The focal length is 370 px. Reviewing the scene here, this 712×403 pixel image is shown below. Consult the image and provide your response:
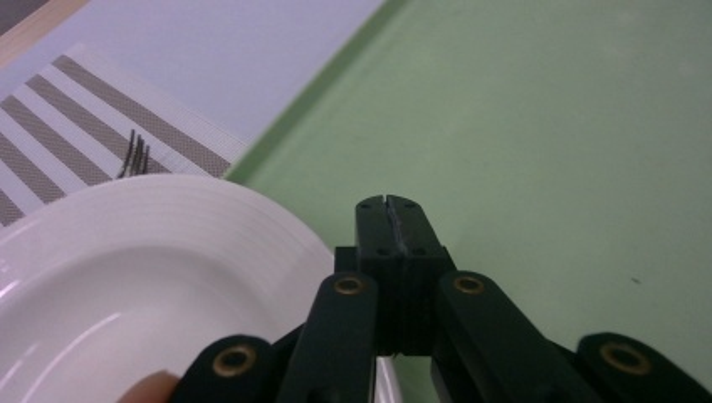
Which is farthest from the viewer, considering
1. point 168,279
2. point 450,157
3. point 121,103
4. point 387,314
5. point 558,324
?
point 121,103

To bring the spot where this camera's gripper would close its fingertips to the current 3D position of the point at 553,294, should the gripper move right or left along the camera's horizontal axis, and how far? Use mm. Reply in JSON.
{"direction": "right", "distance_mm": 69}

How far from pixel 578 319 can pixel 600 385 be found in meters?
0.101

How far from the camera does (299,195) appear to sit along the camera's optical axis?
18.5 cm

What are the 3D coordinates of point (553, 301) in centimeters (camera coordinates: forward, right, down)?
(14.3, 7.8, 3.9)

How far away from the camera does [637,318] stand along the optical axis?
0.136m

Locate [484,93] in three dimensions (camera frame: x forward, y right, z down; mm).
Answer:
(198, 70, -59)

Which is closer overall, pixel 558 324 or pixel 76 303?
pixel 558 324

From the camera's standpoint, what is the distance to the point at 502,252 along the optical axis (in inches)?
6.13

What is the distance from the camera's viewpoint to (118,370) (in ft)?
0.506

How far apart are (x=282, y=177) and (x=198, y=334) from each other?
0.276 ft

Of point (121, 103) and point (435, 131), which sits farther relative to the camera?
point (121, 103)

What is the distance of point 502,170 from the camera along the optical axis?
0.174 m

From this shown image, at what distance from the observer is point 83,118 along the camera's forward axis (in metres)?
0.244

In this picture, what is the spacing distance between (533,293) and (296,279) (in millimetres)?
94

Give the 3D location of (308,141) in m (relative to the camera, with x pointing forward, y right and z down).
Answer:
(0.200, -0.026, -0.033)

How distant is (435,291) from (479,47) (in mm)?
187

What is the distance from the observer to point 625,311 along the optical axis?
138 millimetres

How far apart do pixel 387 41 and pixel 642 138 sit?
0.485 feet

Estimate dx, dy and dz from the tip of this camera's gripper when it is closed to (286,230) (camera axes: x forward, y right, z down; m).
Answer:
(0.028, -0.037, 0.004)

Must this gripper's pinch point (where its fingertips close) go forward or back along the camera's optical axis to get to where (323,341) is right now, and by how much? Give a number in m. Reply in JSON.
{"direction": "back", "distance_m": 0.057}

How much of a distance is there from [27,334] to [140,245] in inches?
2.32

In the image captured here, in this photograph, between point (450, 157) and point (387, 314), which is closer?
point (387, 314)

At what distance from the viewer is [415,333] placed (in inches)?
3.02

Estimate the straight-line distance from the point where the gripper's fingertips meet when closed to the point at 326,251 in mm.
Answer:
31

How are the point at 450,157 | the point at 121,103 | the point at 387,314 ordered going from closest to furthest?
1. the point at 387,314
2. the point at 450,157
3. the point at 121,103

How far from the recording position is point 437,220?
167 millimetres
